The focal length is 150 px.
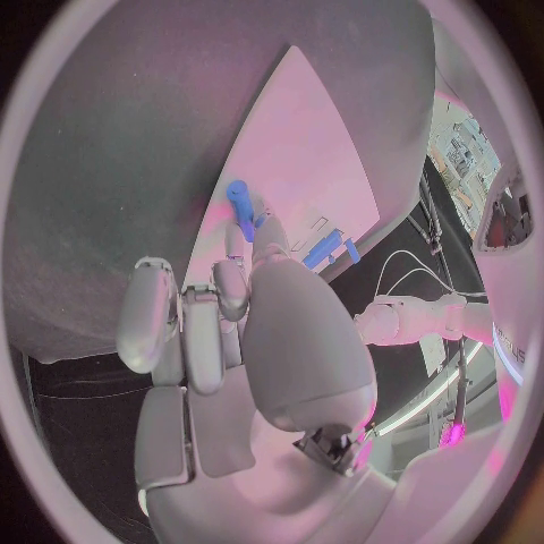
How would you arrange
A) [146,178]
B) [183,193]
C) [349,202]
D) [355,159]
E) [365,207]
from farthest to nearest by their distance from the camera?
[365,207] > [349,202] > [355,159] > [183,193] > [146,178]

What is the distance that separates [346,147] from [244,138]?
92 millimetres

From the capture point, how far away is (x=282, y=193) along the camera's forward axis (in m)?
0.122

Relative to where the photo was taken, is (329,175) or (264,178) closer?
(264,178)

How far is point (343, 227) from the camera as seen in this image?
0.780 ft

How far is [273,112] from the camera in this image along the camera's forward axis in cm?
6.8

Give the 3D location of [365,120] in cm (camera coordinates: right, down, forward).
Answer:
(8.3, -10.1, 8.8)

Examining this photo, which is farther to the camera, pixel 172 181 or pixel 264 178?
pixel 264 178

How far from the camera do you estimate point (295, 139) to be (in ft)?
0.284

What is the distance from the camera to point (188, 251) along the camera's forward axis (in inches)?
5.15

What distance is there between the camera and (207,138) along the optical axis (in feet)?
0.224

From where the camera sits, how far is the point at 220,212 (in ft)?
0.366

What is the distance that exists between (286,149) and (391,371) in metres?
1.263

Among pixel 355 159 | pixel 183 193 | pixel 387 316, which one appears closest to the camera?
pixel 183 193

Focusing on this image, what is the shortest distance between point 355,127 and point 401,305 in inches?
15.71

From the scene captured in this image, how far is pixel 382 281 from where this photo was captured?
24.93 inches

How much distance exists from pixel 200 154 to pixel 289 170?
6.5cm

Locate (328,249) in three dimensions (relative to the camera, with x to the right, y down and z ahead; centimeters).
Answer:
(8.4, -2.3, 19.8)

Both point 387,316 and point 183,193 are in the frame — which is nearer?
point 183,193

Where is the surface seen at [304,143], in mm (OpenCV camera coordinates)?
(26, -71, 91)

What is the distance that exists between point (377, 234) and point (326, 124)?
20.05 inches

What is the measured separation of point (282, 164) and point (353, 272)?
778mm

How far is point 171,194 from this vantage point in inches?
3.24
